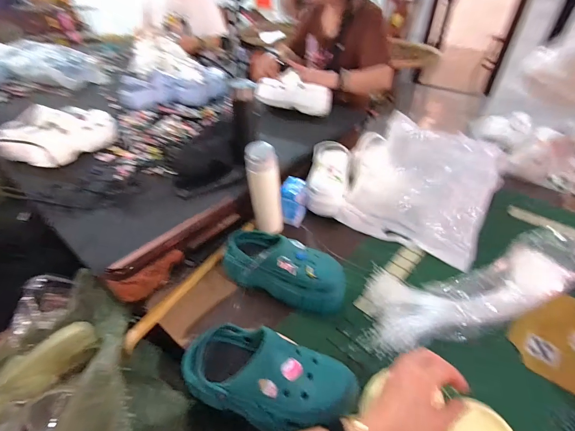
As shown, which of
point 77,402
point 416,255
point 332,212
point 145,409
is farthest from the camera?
point 332,212

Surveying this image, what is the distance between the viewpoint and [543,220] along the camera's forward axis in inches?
29.62

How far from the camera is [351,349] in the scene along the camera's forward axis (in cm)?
53.7

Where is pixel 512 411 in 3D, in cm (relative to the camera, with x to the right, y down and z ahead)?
(35.1, 30.6, 47.7)

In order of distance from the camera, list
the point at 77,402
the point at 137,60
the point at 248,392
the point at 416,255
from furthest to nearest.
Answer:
the point at 137,60
the point at 416,255
the point at 77,402
the point at 248,392

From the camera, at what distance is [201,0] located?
1.704 meters

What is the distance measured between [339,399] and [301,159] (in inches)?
24.13

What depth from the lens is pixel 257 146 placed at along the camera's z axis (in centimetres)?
65.5

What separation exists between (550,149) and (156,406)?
4.082 feet

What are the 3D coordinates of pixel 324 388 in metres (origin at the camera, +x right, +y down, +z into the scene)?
(0.051, 0.236, 0.418)

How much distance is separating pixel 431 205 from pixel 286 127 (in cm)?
62.7

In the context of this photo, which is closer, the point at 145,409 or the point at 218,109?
the point at 145,409

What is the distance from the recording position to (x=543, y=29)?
188.3cm

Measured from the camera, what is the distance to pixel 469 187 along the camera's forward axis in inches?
30.04

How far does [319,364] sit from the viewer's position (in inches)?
16.98

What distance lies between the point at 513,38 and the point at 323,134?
196.8 cm

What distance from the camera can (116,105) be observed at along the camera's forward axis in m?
1.135

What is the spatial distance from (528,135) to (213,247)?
994 millimetres

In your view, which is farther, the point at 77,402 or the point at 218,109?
the point at 218,109

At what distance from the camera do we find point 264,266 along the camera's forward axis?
1.848 feet

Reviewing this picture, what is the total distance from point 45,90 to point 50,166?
2.476 ft

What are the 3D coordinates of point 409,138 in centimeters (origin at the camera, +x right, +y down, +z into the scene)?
(34.1, -21.4, 85.3)
